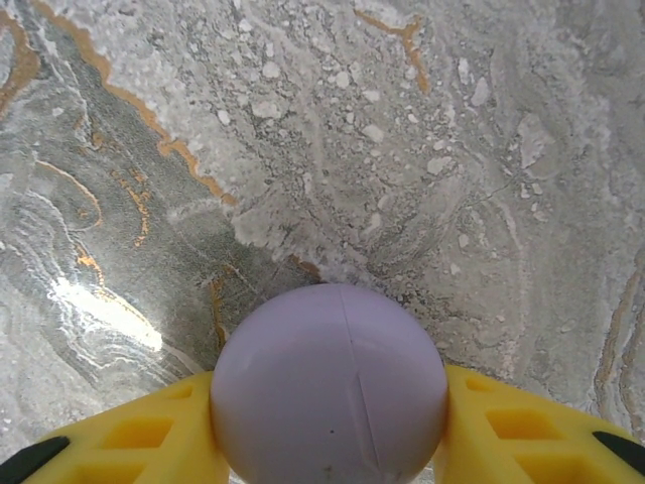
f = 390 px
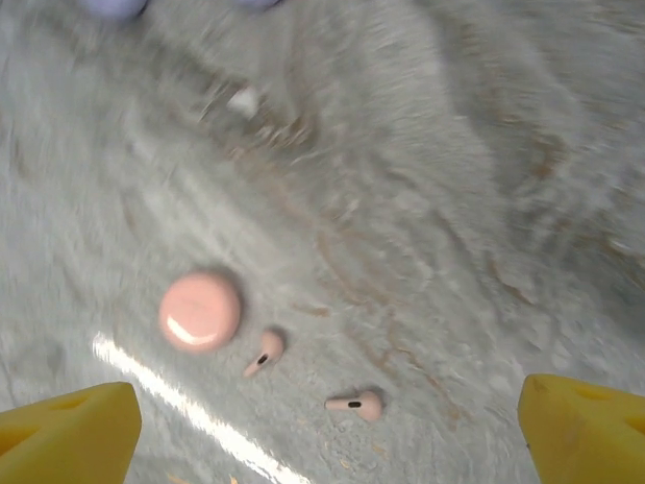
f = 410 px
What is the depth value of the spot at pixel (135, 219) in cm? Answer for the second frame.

27.5 cm

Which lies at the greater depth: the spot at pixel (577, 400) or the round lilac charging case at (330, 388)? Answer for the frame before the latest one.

the spot at pixel (577, 400)

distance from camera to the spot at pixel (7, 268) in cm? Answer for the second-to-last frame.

8.5 cm

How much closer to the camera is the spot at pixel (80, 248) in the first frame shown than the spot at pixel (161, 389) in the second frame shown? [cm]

17.1 cm

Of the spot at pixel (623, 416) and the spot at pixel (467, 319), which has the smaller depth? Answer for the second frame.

the spot at pixel (623, 416)

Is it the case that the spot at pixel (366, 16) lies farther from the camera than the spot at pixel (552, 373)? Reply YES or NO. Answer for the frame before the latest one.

NO

